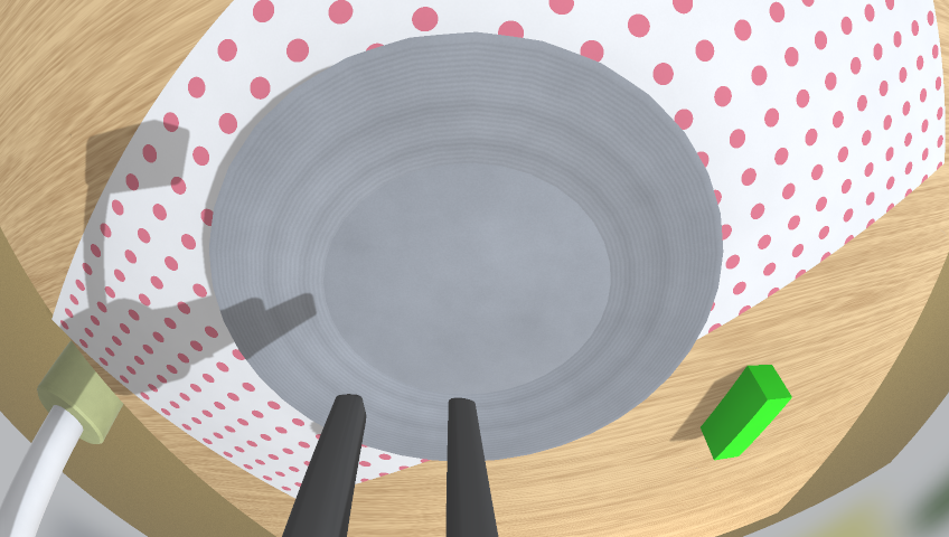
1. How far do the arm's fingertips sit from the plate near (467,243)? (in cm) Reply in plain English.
Something like 8.7 centimeters.
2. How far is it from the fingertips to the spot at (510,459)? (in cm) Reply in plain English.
21.9 centimeters, roughly.
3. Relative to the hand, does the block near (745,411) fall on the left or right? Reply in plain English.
Hmm, right.
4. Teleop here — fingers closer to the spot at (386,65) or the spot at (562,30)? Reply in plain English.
The spot at (386,65) sits closer.
